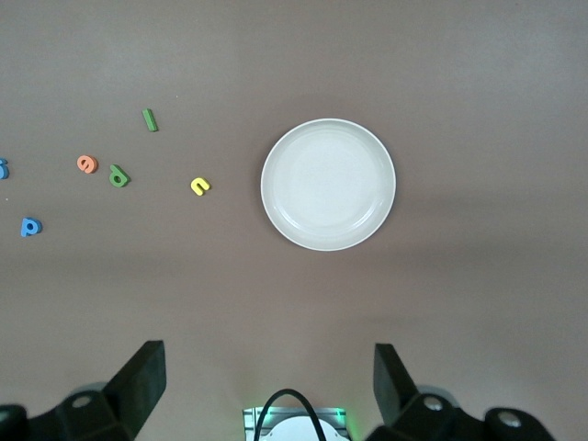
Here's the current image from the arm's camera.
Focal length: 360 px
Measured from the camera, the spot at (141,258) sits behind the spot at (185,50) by 9.5 cm.
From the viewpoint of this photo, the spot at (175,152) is 53.7 cm away.
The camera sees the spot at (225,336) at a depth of 62.9 cm.
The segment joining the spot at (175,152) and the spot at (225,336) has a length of 32.7 cm.
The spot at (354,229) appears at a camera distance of 55.5 cm.
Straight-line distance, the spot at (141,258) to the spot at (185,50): 33.2 cm.
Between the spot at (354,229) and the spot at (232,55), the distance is 30.9 cm.
